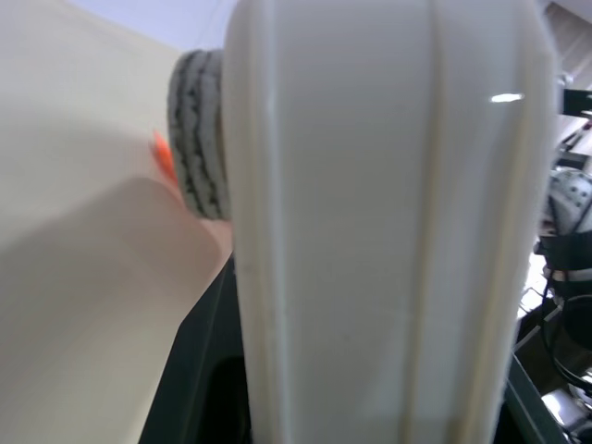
**Question:** Which is nearer in depth, the spot at pixel <212, 178> or the spot at pixel <581, 219>?
**Answer:** The spot at pixel <212, 178>

**Question:** How far into the scene is the spot at pixel <256, 265>, counting from the camera, in metres? Round it.
**Answer:** Around 0.06 m

**Question:** What is the direct line distance between the spot at pixel <581, 219> and the spot at pixel <256, 265>, in metres? Round it.
**Answer:** Around 0.39 m

**Question:** how far apart the spot at pixel <527, 142> and the spot at pixel <215, 208>
(Unit: metres) Round it.
**Answer:** Around 0.05 m

**Question:** What's the depth to the spot at pixel <206, 211>, in metres? Round it.
**Answer:** Around 0.07 m

**Question:** Determine the distance from the spot at pixel <212, 178> to the spot at pixel <249, 76>. (Unit: metres) Round it.
**Answer:** Around 0.02 m

